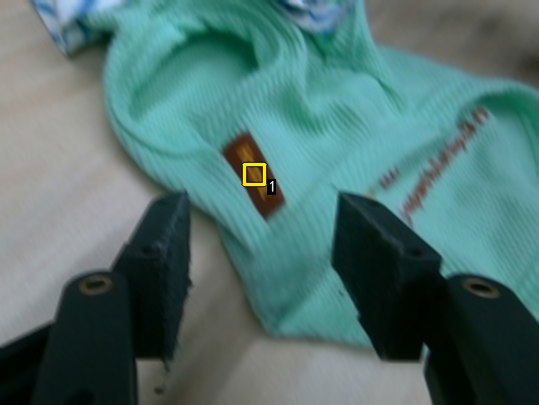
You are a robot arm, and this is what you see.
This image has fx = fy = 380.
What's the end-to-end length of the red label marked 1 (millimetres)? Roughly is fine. 30 mm
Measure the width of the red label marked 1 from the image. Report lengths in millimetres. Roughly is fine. 11 mm
